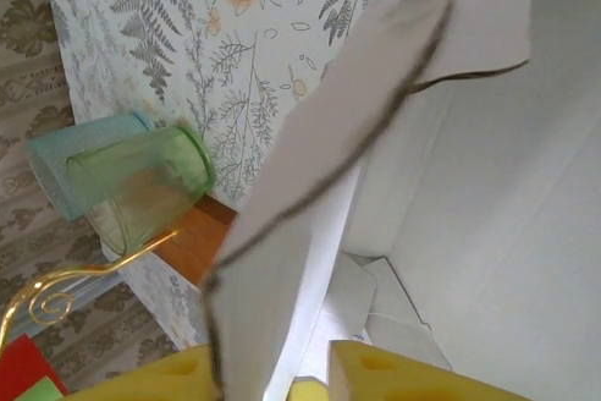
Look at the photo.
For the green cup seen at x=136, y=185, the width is 3 inches.
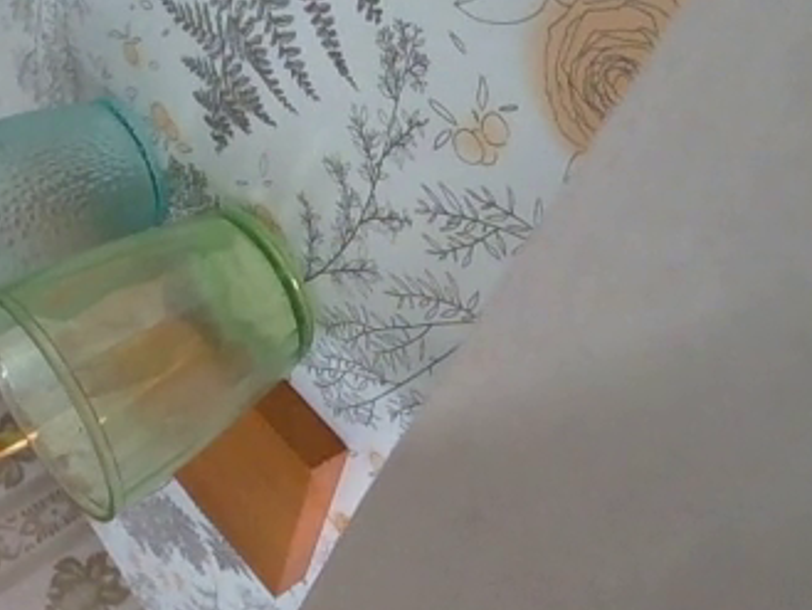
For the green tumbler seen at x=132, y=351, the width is 3 inches.
